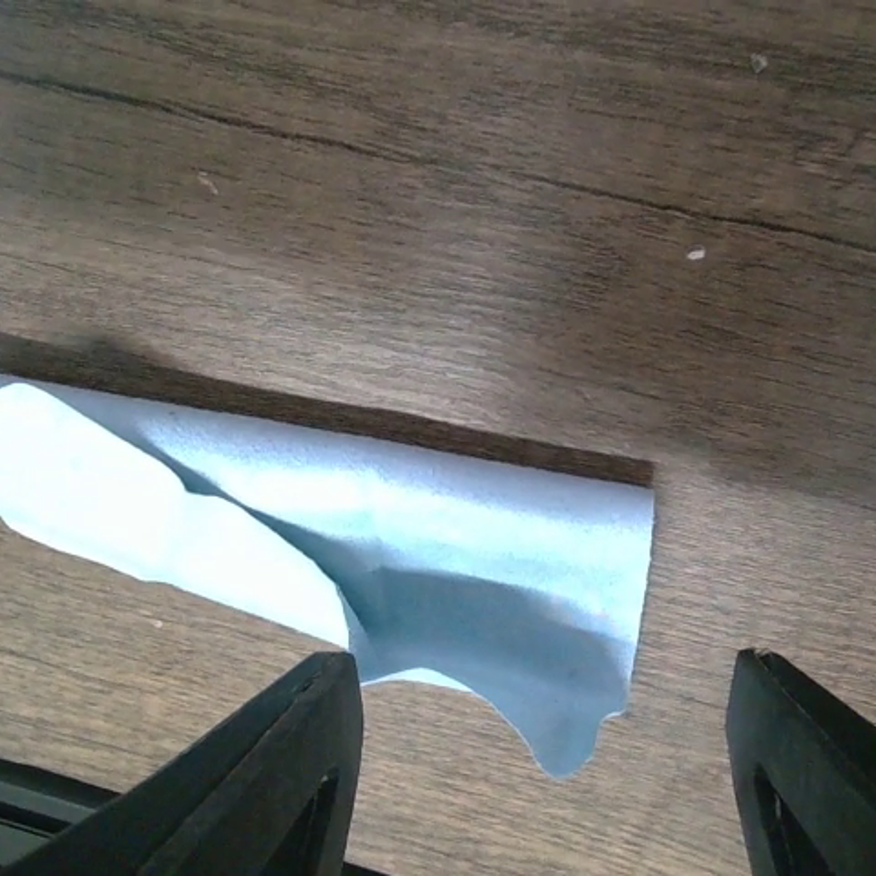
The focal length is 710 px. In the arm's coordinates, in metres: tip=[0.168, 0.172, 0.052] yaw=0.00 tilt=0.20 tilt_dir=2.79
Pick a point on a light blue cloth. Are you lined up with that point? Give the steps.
Light blue cloth: at (490, 579)
Spot straight below the gripper: (581, 561)
Offset right in the image ≈ -0.018 m
Offset up in the image ≈ -0.008 m
Image right, in the arm's axes = (cos(yaw), sin(yaw)) = (cos(0.00), sin(0.00)) = (1.000, 0.000)
Image up, in the arm's axes = (-sin(yaw), cos(yaw)) = (0.000, 1.000)
Move = offset right * image right + offset up * image up = -0.018 * (1.000, 0.000) + (-0.008) * (0.000, 1.000) = (-0.018, -0.008) m
New position = tip + move = (0.168, 0.172) + (-0.018, -0.008) = (0.150, 0.164) m
Distance to move = sqrt((-0.018)^2 + (-0.008)^2) = 0.01970 m
Lined up (within 0.02 m)? 0.01970 < 0.02, so yes
